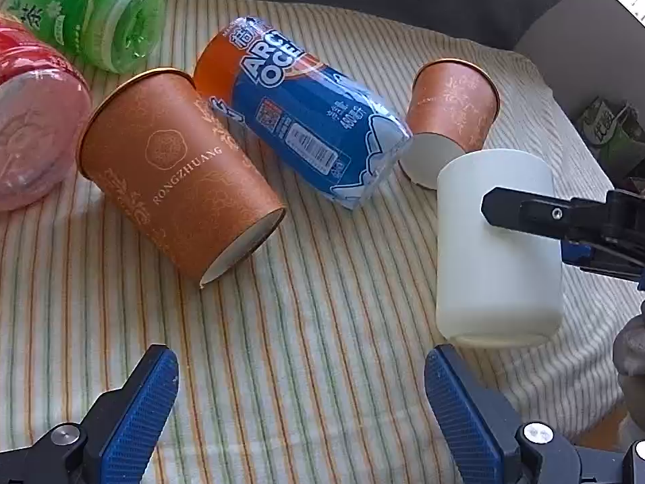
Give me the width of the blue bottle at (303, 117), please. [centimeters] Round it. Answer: approximately 6 cm
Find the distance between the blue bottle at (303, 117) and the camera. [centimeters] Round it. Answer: approximately 21 cm
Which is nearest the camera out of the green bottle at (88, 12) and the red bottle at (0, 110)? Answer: the red bottle
